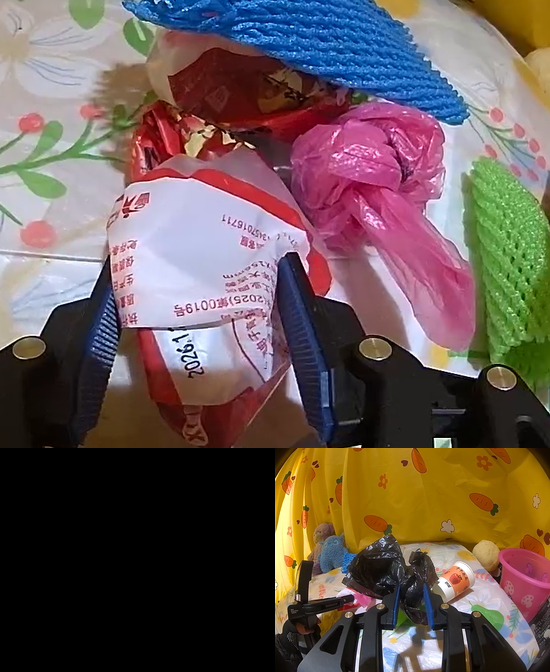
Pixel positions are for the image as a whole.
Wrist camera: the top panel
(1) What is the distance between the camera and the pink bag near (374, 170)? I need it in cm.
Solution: Estimated at 14.5 centimeters.
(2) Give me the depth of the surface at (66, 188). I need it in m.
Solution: It's about 0.144 meters away.
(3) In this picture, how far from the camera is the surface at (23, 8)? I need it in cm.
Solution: It's about 18.9 centimeters away.
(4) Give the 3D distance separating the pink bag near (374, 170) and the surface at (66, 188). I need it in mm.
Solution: My estimate is 109 millimeters.
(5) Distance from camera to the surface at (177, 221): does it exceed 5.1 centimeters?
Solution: yes
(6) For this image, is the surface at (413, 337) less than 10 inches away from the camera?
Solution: yes
